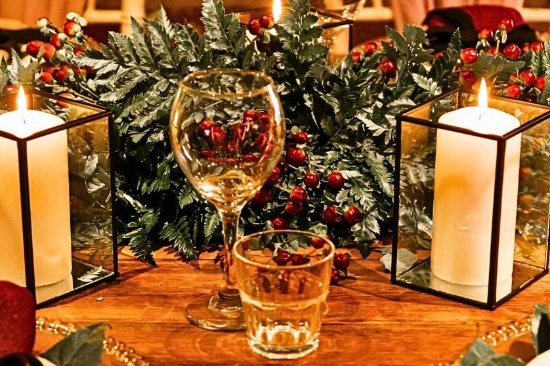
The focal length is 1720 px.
camera depth of the surface at <214, 176>: 1.27 m
camera-to-lit candle at <474, 196> distance: 1.29 m
camera-to-wine glass at <226, 161> distance: 1.27 m
distance camera to the wooden chair back at <531, 16>: 2.27 m
